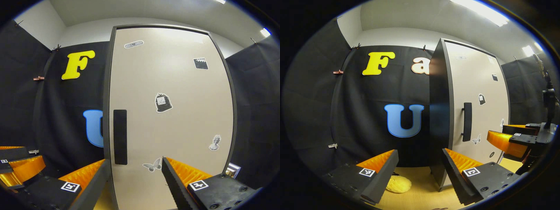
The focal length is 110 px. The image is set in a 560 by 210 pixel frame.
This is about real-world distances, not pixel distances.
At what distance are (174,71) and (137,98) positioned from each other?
0.108 m

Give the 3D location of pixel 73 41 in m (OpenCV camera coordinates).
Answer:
(-0.644, -0.731, 0.788)

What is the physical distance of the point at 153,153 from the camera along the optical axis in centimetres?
20.5

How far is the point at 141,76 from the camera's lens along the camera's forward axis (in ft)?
0.763

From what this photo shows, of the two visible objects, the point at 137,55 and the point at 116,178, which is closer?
the point at 116,178

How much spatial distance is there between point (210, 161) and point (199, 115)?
13.3 centimetres

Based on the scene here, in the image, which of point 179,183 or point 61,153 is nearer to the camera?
point 179,183

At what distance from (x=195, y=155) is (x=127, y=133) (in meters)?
0.160

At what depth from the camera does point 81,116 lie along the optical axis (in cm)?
64.8

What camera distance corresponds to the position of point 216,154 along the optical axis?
196mm

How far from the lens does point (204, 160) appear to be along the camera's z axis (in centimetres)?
19.6

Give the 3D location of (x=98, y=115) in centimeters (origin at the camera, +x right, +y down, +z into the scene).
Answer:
(-26.1, 7.3, 65.9)

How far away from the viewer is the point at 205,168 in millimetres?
192

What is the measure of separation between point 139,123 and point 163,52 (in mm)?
196

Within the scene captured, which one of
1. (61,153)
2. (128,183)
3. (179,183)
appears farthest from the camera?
(61,153)

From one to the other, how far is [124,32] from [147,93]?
0.219 meters

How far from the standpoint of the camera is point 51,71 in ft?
2.076

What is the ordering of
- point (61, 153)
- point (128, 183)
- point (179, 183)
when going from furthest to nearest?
1. point (61, 153)
2. point (128, 183)
3. point (179, 183)

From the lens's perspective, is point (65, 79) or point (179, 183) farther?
point (65, 79)

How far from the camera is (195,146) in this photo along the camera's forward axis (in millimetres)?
204

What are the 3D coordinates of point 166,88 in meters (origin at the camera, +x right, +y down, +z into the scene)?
(0.055, -0.040, 0.226)

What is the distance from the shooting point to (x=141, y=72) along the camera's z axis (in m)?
0.234

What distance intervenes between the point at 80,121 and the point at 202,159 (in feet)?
2.284
